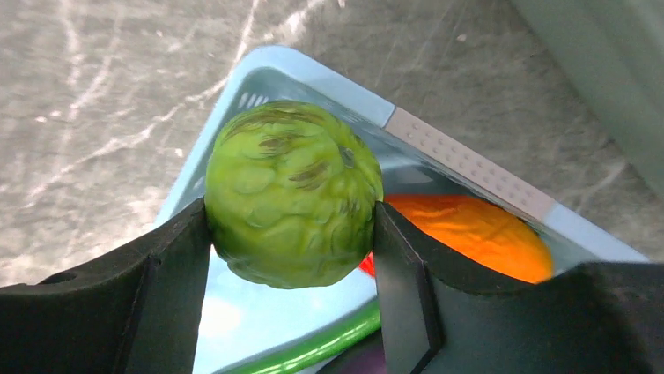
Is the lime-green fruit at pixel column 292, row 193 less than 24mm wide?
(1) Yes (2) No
2
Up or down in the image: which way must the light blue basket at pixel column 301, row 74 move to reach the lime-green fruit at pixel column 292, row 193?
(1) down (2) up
1
